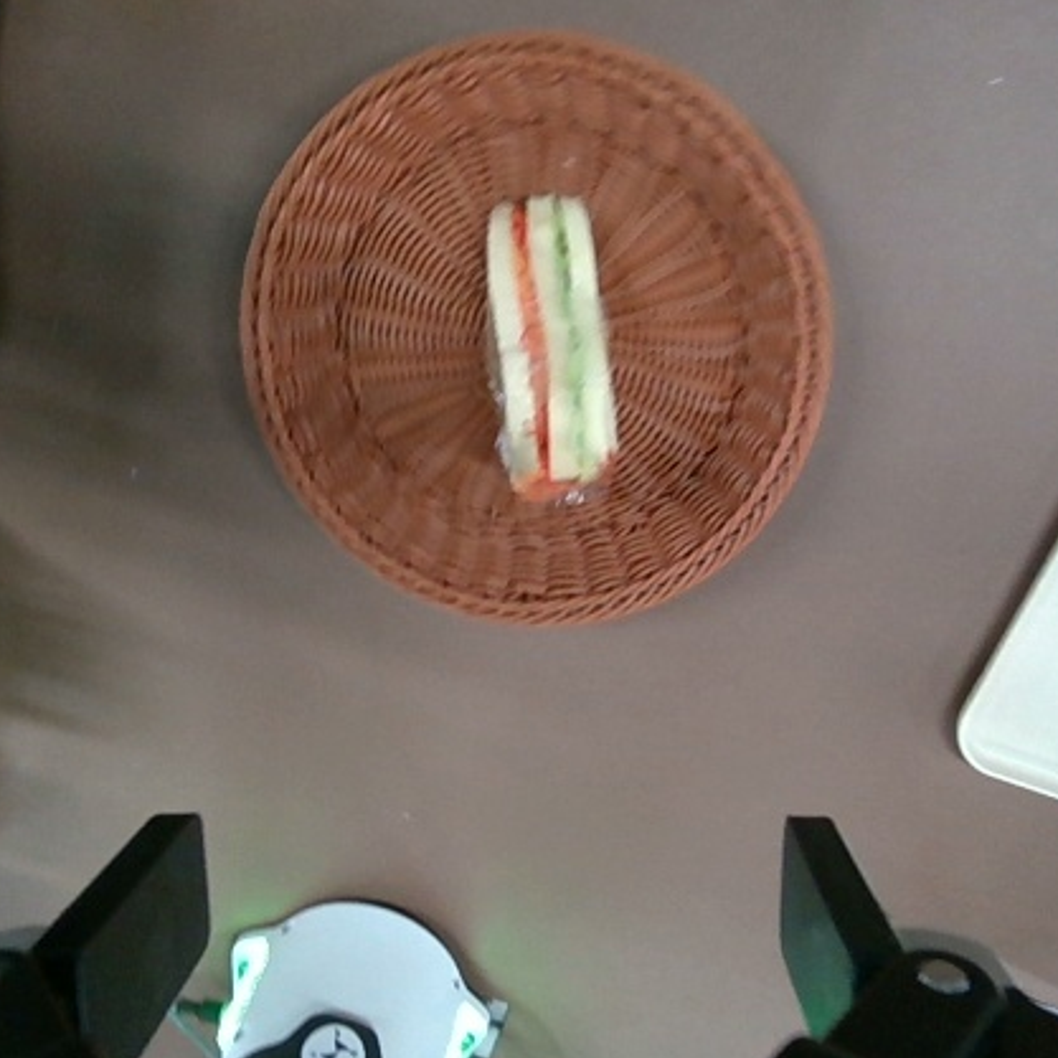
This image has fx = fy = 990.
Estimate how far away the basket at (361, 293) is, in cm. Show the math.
Real size ≈ 29.1 cm
Edges: (536, 34), (536, 622)
Size in pixels = 622 - 34 = 588 px
Distance from the camera = focal length × real size / size in pixels = 990 × 29.1 / 588 = 49.0 cm
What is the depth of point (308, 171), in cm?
46.6
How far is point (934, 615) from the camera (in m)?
0.572
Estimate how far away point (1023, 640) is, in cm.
56.8
